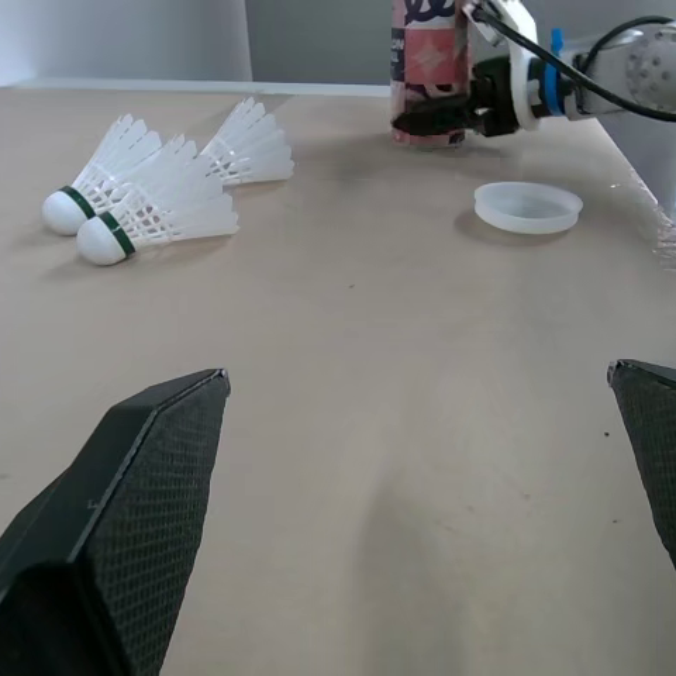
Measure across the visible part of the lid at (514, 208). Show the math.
Real size ~ 7.3 cm
Edges: (473, 208), (580, 208)
Apparent size = 580 - 473 = 107 px
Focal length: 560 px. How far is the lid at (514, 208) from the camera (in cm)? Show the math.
Depth = focal length * real size / apparent size = 560 * 7.3 / 107 = 38.2 cm
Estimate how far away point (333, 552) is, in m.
0.155
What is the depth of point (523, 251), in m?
0.325
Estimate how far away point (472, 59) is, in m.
0.470
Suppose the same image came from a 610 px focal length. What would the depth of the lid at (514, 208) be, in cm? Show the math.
Depth = focal length * real size / apparent size = 610 * 7.3 / 107 = 41.6 cm
